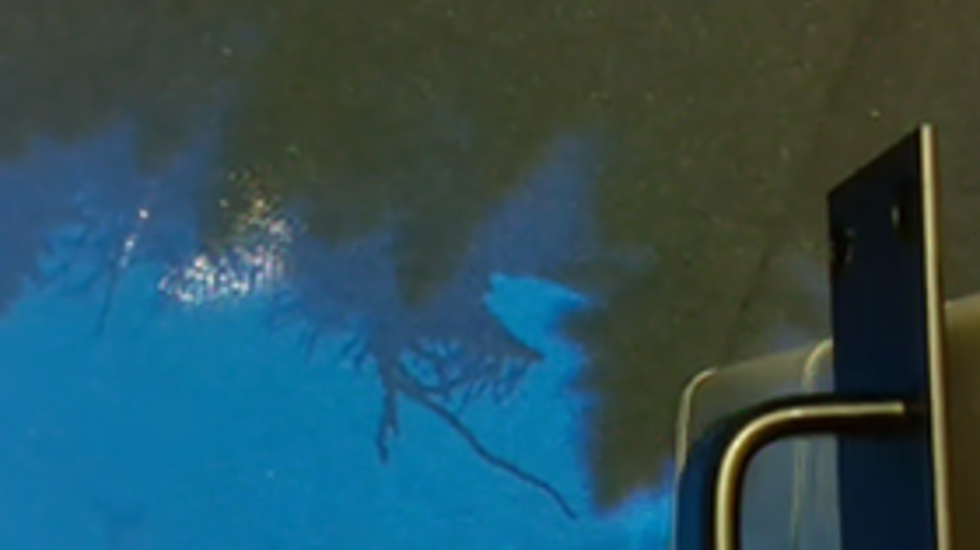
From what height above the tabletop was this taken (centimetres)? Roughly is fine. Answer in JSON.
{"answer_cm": 37}
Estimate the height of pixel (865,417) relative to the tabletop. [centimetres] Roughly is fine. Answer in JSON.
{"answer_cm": 17}
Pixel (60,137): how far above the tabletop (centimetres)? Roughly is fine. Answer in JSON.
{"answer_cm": 0}
